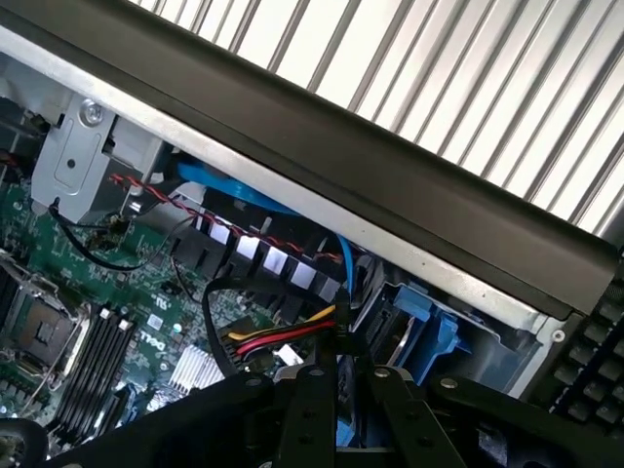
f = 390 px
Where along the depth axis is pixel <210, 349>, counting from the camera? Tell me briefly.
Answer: About 35 centimeters.
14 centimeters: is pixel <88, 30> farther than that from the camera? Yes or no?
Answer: yes
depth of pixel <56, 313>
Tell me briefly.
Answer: 37 centimeters.
